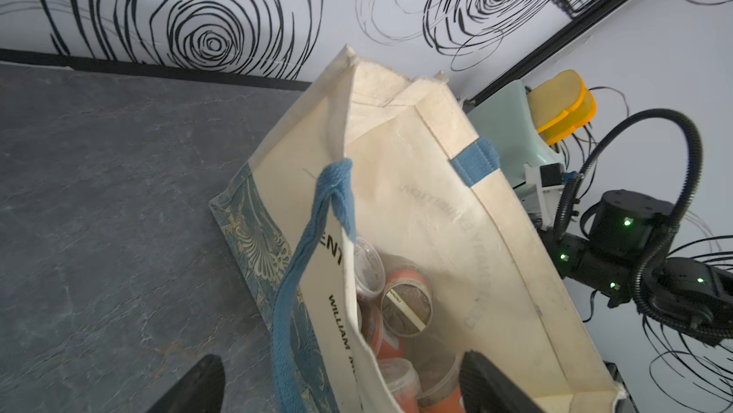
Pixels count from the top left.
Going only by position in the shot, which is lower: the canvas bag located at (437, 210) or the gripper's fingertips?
The gripper's fingertips.
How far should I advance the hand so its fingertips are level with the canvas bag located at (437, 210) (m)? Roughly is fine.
0.23 m.
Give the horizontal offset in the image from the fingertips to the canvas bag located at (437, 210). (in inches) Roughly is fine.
Right: 4 in.
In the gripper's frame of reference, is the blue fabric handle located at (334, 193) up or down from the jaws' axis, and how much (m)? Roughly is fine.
Up: 0.03 m.
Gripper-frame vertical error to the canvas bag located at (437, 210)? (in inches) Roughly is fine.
Down: 3 in.
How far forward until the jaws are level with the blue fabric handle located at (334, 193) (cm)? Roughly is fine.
6 cm.
